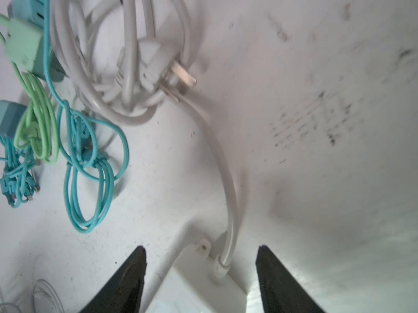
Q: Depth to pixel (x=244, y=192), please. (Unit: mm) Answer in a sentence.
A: Pixel (x=244, y=192) has a depth from the camera of 121mm.
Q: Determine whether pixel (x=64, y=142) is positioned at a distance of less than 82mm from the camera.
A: no
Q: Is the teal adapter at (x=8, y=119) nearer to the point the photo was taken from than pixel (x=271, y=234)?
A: no
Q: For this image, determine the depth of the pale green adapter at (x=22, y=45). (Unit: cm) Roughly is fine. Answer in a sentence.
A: The distance between the lens and the pale green adapter at (x=22, y=45) is 17cm.
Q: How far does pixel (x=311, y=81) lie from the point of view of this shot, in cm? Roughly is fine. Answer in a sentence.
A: The camera sees pixel (x=311, y=81) at a depth of 10cm.
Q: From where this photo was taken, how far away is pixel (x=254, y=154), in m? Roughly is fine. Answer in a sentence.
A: The camera is separated from pixel (x=254, y=154) by 0.12m.
